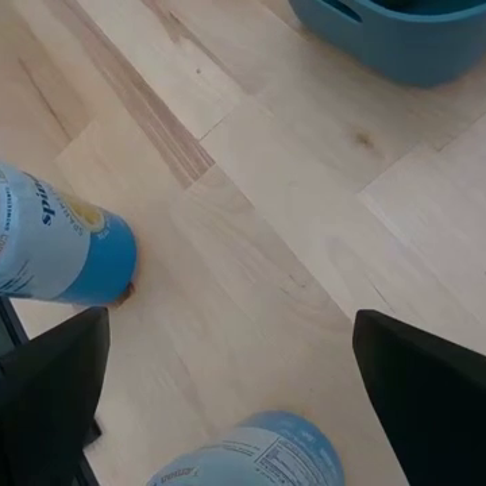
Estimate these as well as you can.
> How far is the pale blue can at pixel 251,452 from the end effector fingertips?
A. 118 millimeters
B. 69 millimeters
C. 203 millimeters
B.
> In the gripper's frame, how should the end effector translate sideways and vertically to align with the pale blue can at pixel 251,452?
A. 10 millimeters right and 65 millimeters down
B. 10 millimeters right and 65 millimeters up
A.
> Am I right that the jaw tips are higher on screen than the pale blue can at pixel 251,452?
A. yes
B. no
A.
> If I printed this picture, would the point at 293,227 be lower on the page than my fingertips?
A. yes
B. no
B.
